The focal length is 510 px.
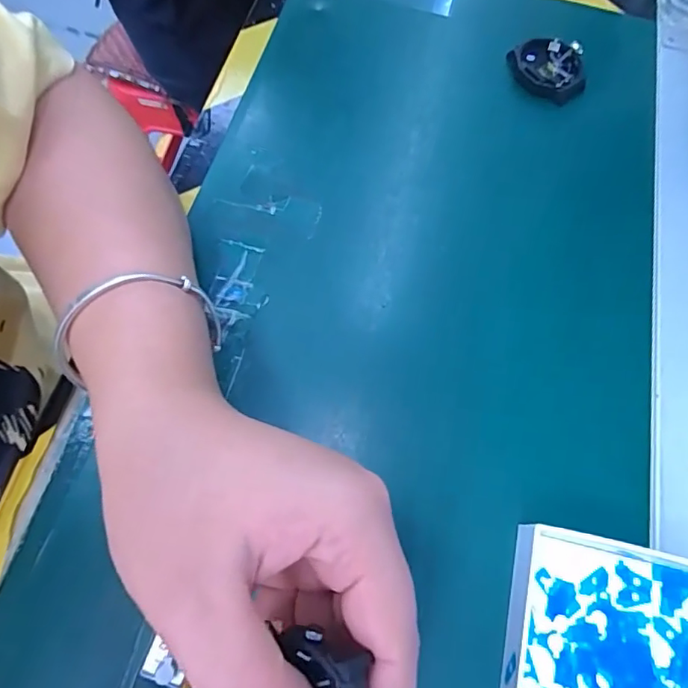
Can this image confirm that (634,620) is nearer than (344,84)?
Yes

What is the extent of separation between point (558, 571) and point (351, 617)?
14.1 cm

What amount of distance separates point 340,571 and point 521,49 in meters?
0.368

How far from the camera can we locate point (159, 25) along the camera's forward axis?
1.907ft

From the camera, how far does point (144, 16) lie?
0.583 meters

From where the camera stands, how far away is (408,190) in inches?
12.43

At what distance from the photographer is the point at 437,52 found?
0.347 meters

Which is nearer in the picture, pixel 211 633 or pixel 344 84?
pixel 211 633

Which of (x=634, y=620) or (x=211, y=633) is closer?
(x=211, y=633)

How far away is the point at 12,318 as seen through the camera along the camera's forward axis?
0.329m

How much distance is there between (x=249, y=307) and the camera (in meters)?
0.283

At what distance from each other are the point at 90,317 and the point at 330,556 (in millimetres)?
127

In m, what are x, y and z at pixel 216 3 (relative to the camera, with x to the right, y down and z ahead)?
(-0.126, -0.340, 0.491)

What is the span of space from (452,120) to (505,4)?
0.425ft

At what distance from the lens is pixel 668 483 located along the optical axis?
25.4cm

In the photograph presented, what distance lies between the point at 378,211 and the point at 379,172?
30mm

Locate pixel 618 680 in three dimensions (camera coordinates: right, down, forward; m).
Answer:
(0.122, 0.148, 0.226)

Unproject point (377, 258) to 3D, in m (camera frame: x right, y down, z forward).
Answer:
(0.021, -0.051, 0.296)

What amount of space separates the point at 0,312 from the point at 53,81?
0.473ft

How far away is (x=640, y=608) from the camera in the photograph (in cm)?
23.5

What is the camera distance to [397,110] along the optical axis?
33.4 centimetres

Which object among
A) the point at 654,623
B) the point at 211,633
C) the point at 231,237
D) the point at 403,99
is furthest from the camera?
the point at 403,99

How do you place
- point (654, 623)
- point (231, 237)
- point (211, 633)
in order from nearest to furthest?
point (211, 633)
point (654, 623)
point (231, 237)
